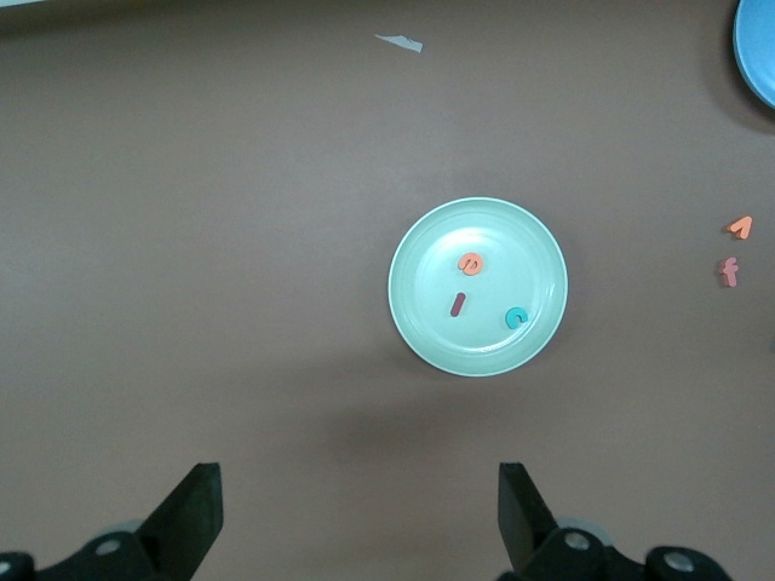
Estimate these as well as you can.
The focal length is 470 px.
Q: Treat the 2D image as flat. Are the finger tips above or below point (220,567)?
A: Above.
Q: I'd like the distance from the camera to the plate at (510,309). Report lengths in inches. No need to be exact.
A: 21 in.
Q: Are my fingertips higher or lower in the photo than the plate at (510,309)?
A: Lower.
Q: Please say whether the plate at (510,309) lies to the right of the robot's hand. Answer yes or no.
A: Yes.
